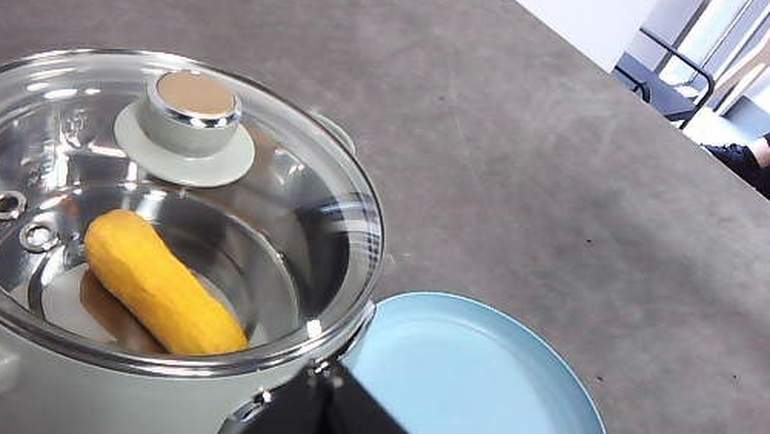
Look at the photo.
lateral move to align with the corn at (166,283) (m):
0.08 left
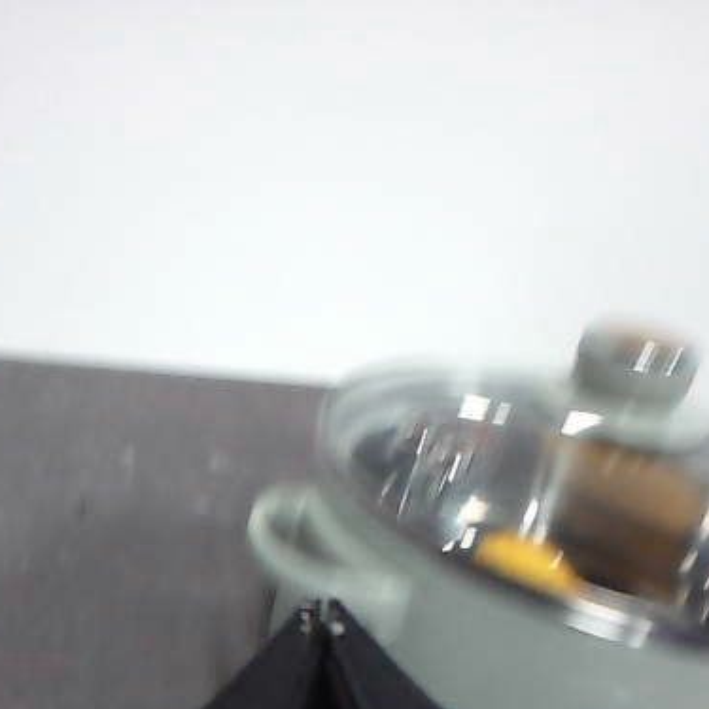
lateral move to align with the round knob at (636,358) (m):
0.12 right
